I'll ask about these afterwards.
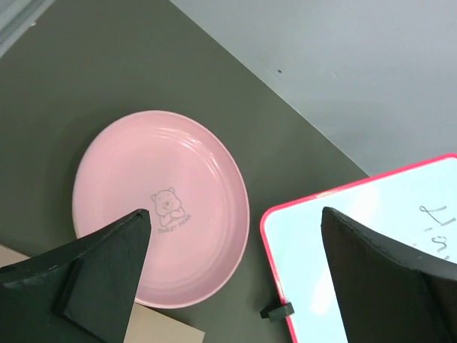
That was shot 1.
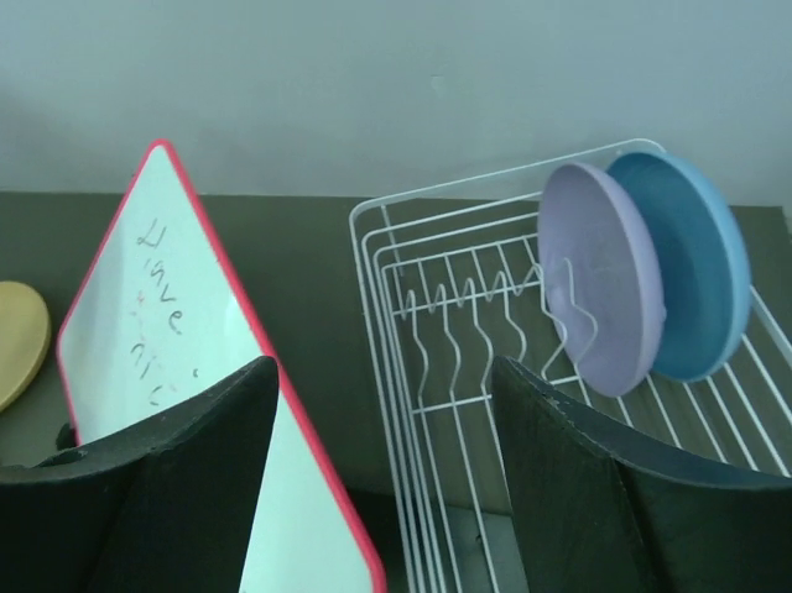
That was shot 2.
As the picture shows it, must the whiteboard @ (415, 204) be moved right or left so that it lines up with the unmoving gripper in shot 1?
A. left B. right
A
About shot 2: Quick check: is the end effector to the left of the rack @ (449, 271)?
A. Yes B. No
A
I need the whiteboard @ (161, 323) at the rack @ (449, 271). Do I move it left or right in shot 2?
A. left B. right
B
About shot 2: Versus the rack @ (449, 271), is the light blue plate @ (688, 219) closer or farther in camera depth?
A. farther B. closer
B
